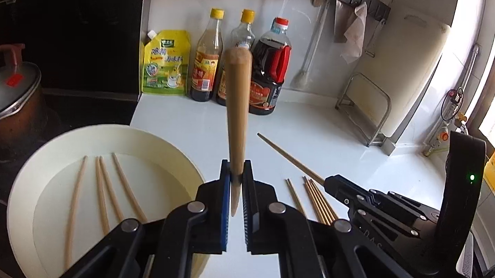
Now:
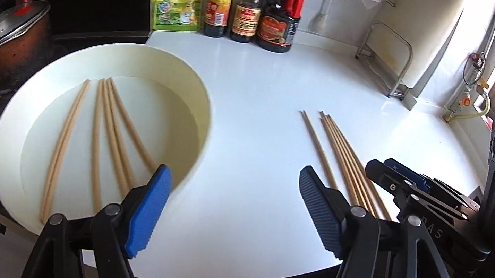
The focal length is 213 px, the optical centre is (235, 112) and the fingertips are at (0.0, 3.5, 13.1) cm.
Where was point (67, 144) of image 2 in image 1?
[76, 220]
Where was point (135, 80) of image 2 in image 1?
[131, 159]
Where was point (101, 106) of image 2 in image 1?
[103, 182]
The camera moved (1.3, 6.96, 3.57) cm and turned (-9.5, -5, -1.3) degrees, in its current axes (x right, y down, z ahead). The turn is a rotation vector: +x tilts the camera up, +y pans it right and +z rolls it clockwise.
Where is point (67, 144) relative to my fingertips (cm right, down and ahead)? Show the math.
Match in image 1: (76, 220)
Lens distortion: too large to triangulate
Depth ≈ 20.7 cm
Right of the camera ≈ -21.4 cm
Down from the camera ≈ 4.0 cm
Offset = (right, down, depth) − fingertips = (-21.4, 4.0, 20.7) − (0.0, 3.5, 13.1) = (-21.4, 0.5, 7.6) cm
Between the fingers? no
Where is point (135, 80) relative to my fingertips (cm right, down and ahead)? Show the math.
Match in image 1: (131, 159)
Lens distortion: too large to triangulate
Depth ≈ 31.4 cm
Right of the camera ≈ -16.2 cm
Down from the camera ≈ -5.2 cm
Offset = (right, down, depth) − fingertips = (-16.2, -5.2, 31.4) − (0.0, 3.5, 13.1) = (-16.2, -8.7, 18.3) cm
Between the fingers? no
